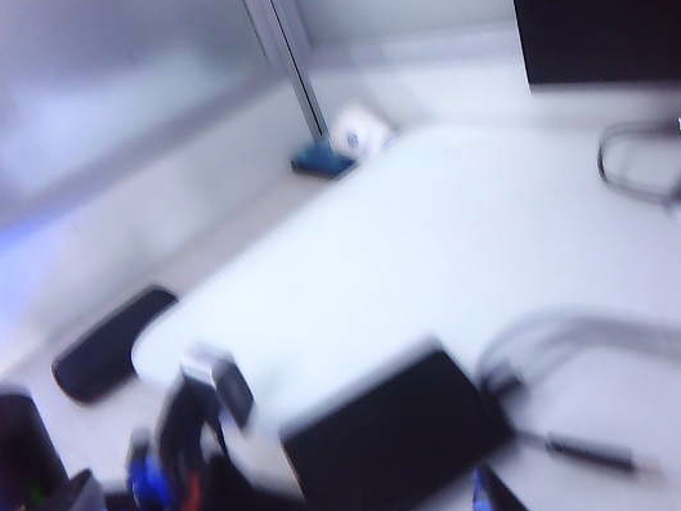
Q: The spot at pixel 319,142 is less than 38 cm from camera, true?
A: nope
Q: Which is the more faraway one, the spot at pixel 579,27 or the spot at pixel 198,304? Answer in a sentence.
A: I'd go with the spot at pixel 198,304.
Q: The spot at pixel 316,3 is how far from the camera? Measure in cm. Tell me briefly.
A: Close to 80.2 cm.
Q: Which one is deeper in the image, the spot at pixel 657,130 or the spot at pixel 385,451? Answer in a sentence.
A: That's the spot at pixel 657,130.
